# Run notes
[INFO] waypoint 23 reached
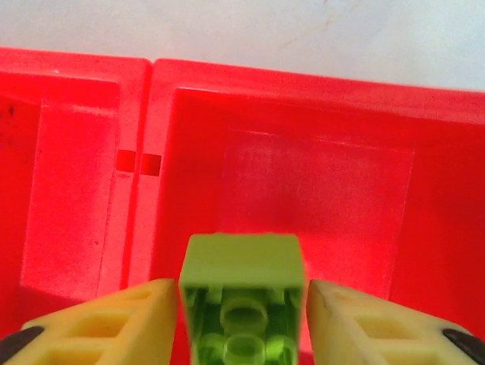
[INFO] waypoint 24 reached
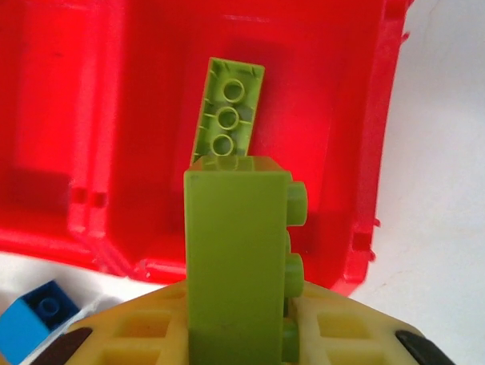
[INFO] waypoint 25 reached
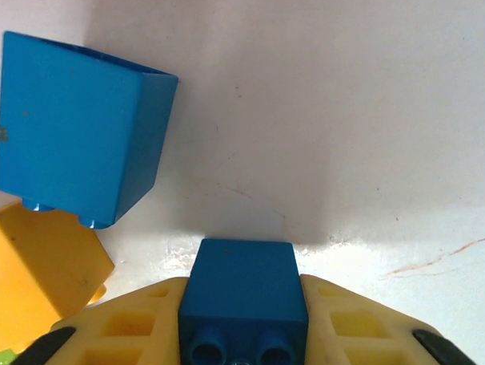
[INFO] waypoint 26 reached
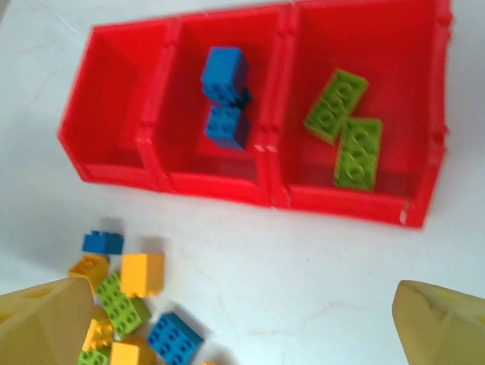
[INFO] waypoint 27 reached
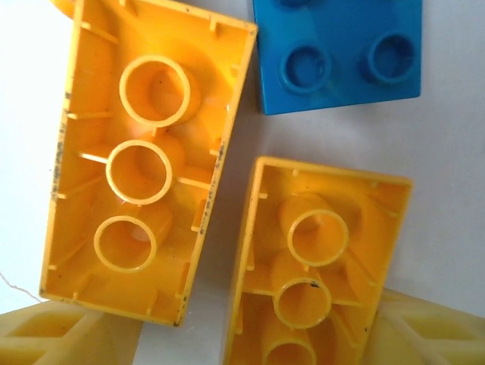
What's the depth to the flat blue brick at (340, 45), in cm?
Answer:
5.9
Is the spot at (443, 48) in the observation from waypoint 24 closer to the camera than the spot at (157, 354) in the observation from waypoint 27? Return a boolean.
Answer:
false
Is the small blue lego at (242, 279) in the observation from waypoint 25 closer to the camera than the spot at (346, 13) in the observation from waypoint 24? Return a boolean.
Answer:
true
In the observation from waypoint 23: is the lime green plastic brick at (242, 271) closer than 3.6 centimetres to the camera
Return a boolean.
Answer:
false
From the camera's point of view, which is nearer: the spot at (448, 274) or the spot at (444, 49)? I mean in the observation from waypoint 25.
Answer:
spot at (444, 49)
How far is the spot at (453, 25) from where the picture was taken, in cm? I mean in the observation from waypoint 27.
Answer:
7.7
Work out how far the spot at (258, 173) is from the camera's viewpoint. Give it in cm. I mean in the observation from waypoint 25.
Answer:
10.5
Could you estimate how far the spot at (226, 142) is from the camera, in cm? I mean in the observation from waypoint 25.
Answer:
10.3
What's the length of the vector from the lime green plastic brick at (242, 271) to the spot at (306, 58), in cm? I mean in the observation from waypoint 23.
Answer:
13.0
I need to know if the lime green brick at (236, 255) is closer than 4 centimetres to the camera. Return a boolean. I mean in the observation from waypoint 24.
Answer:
false
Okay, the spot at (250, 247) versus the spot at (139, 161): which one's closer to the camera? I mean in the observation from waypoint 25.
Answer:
spot at (139, 161)
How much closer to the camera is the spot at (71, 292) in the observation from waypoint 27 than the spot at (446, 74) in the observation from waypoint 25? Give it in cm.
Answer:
2.5
